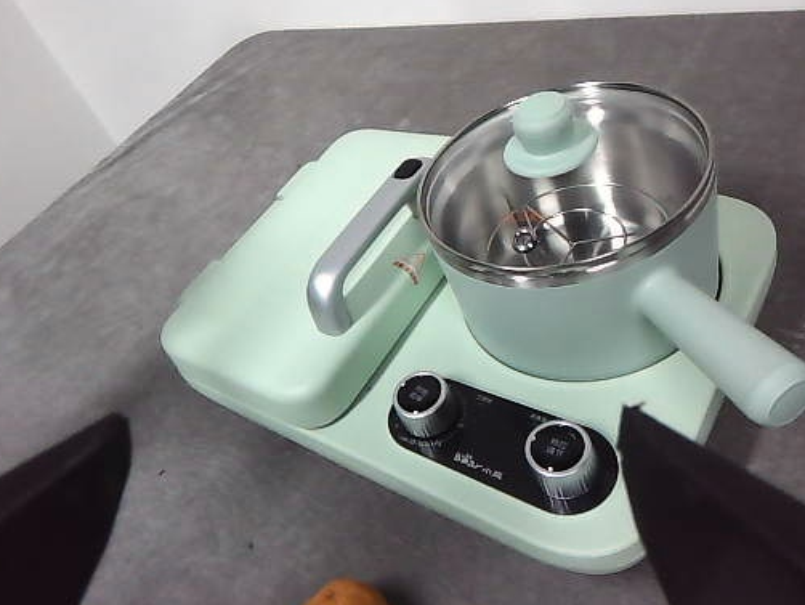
[INFO] the lid at pixel (573, 182) real-world length: 15 cm
[INFO] the lid at pixel (573, 182) measured width: 10 cm
[INFO] the knob at pixel (558, 446) width (real): 3 cm
